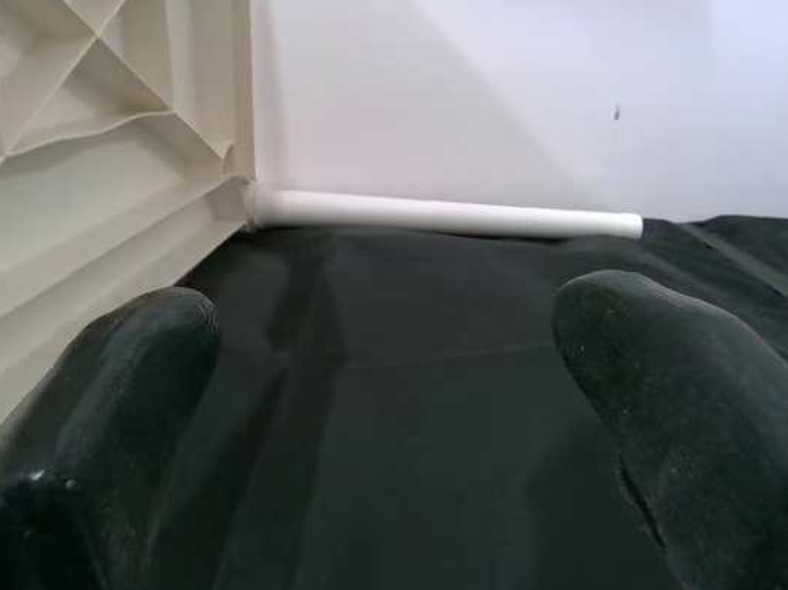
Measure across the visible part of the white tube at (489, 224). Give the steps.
True size ≈ 36.2 cm
Edge pixels: (249, 205), (639, 237)
Size in the image = √((639 - 249)² + (237 - 205)²) = 391 px
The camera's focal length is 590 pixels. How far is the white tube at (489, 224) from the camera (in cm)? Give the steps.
Distance = focal length × true size / size in the image = 590 × 36.2 / 391 = 54.6 cm
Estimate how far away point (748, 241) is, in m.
0.505
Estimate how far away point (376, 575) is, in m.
0.187
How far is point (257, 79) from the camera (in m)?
0.562
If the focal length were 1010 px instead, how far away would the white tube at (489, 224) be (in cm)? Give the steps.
Distance = focal length × true size / size in the image = 1010 × 36.2 / 391 = 93.5 cm
